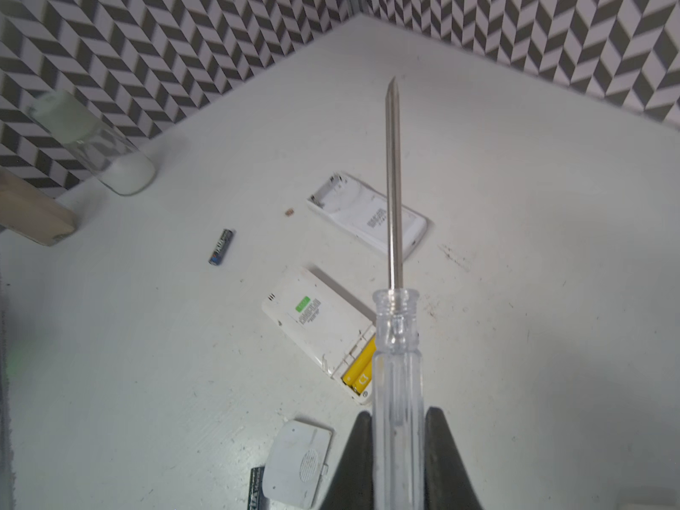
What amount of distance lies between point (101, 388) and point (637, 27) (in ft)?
2.13

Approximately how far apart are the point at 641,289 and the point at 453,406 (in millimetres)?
184

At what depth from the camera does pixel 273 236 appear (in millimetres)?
355

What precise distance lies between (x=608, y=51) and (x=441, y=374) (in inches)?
15.84

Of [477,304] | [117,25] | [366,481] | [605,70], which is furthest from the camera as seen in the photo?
[117,25]

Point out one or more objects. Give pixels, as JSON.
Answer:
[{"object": "screwdriver", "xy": [394, 185]}]

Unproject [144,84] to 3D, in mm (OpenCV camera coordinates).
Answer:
(-324, -270, 572)

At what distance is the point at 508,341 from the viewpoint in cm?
21.0

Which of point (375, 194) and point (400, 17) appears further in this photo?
point (400, 17)

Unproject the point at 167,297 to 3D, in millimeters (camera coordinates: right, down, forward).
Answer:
(-184, 46, 351)

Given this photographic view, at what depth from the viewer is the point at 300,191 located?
383 millimetres

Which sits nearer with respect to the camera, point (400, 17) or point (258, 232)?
point (258, 232)

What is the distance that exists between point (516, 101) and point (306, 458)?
1.507ft

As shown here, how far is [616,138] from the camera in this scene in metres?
0.28

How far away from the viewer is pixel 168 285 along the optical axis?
360 millimetres

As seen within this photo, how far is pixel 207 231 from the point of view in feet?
1.28

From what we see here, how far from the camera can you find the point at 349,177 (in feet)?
1.22

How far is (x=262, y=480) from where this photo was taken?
0.22 metres
